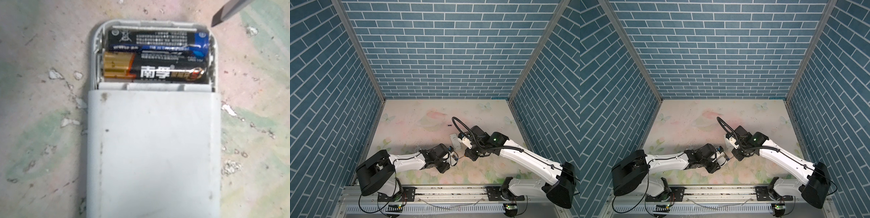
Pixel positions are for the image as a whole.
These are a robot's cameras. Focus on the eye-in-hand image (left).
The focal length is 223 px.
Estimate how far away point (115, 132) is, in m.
0.085
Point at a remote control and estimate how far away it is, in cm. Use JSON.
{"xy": [152, 155], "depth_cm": 8.5}
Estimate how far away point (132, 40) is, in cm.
9.3
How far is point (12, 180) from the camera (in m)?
0.093
